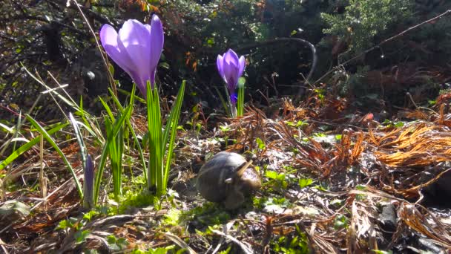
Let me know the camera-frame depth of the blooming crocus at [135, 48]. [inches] 14.3in
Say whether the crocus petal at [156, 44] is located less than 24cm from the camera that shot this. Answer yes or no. no
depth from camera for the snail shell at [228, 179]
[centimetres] 34.3cm
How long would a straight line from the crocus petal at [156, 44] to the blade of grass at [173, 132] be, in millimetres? 56mm
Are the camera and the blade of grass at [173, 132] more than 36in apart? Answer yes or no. no
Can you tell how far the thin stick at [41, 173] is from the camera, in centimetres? 35.7cm
